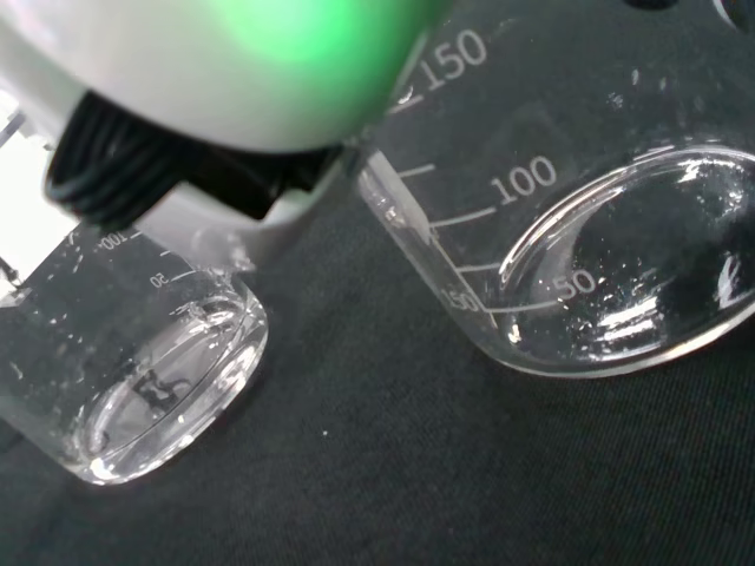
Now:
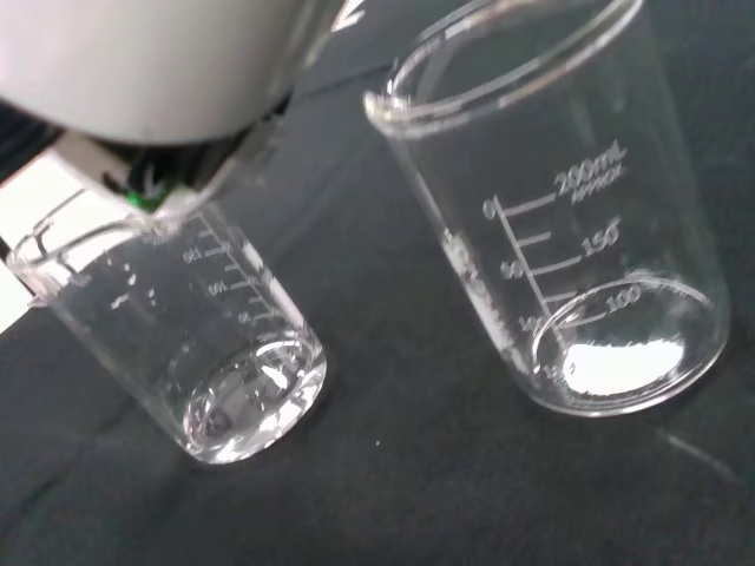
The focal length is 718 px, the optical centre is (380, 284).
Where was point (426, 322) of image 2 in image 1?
[401, 259]
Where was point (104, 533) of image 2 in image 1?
out of view
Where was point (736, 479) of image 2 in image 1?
out of view
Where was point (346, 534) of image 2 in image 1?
out of view
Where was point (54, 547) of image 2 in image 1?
out of view
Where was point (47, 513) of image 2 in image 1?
out of view
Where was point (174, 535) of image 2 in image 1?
out of view
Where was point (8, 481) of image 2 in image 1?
out of view
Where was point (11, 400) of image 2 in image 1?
out of view
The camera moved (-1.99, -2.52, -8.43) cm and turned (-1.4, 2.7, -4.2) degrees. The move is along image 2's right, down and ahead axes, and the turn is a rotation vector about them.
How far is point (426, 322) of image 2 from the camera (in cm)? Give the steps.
Same point in image 1: (401, 259)
Lens distortion: small
Corrected for the turn = (401, 259) rotated by (1.4, -2.7, 4.2) degrees = (370, 242)
Disparity in y = 242 - 322 = -80 px
Pixels from centre = 242 - 284 = -42 px
Depth = (focal length · move down - pixels from centre · move ahead) / disparity = (718 · (-2.52) - (-42) · (-8.43)) / (-80) = (-1809.36 - 354.06) / (-80) = -2163.42 / (-80) = 27.0 cm
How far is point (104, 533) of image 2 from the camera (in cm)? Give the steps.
Same point in image 1: out of view, so can't triangulate
Depth ≈ 26.4 cm
